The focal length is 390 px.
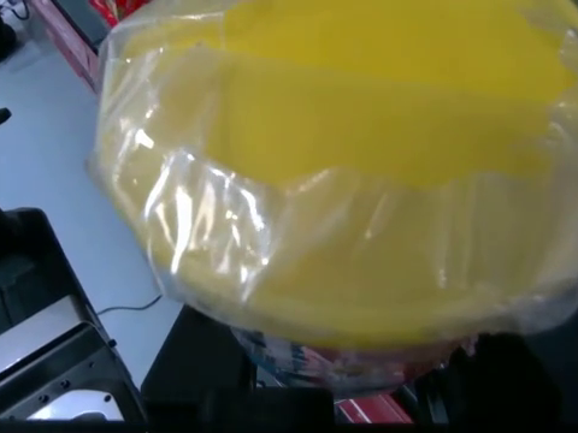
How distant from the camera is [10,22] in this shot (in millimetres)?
2557

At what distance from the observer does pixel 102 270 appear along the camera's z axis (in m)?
1.434

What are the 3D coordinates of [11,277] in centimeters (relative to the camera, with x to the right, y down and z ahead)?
(-38.2, 8.4, 54.5)

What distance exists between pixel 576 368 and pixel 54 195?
1877 mm

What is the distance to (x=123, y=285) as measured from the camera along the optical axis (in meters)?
1.379

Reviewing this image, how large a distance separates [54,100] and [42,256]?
186.1 cm

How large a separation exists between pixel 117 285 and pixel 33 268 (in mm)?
884

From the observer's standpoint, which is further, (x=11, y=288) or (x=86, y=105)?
(x=86, y=105)

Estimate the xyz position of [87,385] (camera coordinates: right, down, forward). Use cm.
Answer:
(-22.2, 18.6, 43.5)

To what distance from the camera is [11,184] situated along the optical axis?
5.888ft

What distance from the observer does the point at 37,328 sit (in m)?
0.474

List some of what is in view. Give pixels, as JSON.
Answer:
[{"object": "green chips can", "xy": [367, 181]}]

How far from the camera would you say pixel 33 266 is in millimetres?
555

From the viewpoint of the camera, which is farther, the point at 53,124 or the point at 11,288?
the point at 53,124

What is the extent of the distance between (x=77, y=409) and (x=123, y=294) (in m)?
1.006

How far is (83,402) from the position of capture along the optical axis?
0.423 m

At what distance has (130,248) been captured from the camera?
1455mm
